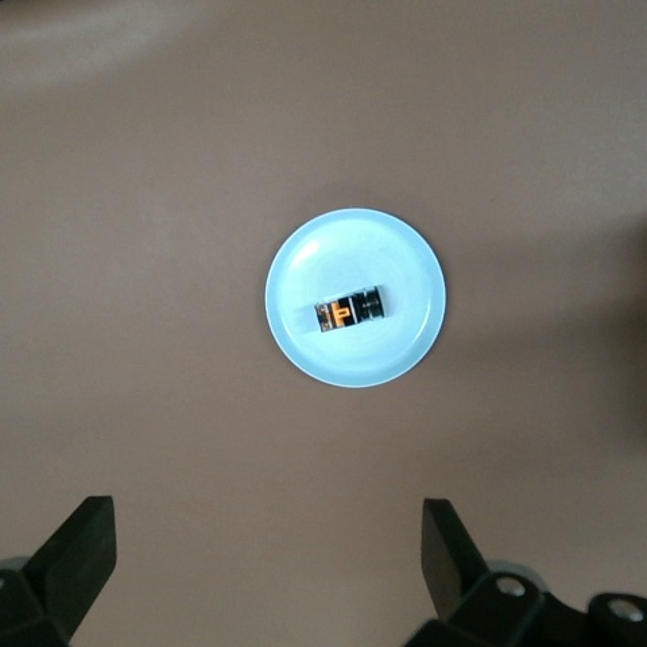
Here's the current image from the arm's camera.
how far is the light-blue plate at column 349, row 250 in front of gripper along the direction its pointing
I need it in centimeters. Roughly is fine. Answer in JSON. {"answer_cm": 39}
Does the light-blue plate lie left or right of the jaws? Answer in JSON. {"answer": "right"}
